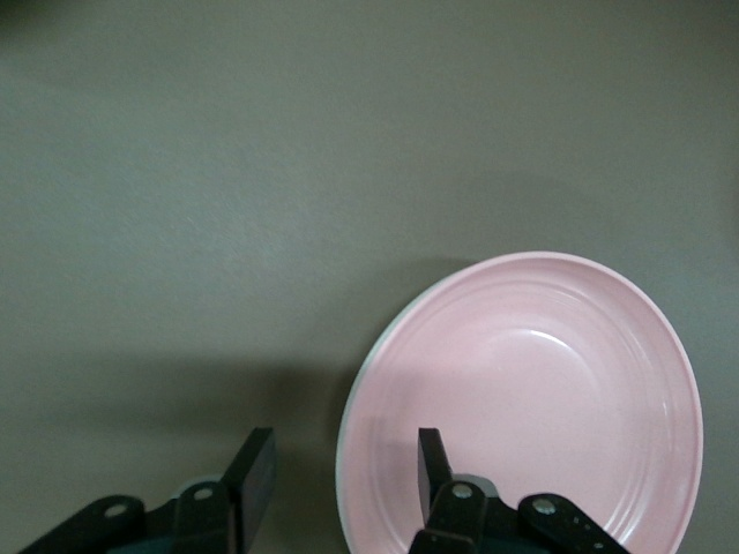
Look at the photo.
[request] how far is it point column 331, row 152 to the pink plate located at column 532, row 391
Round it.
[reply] 17 cm
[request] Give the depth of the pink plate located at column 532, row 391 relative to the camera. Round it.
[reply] 24 cm
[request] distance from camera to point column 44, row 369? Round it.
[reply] 19 cm
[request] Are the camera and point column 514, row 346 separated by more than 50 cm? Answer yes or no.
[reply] No
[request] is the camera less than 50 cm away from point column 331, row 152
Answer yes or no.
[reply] Yes
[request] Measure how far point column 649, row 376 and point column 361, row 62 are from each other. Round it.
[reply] 23 cm
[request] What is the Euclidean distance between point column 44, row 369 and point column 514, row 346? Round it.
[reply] 22 cm
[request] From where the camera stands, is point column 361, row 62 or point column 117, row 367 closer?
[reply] Point column 117, row 367
